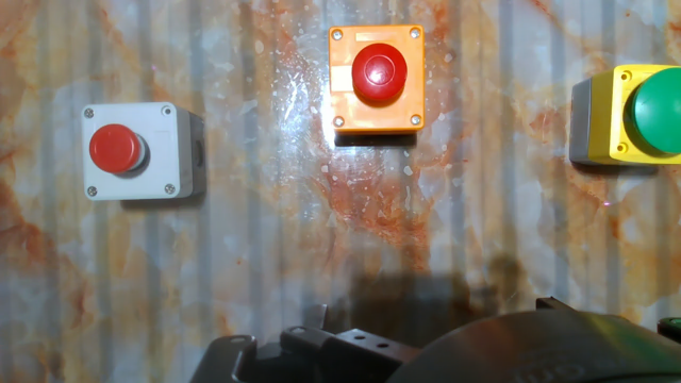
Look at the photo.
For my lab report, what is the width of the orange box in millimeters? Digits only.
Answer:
71
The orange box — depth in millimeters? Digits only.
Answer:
364
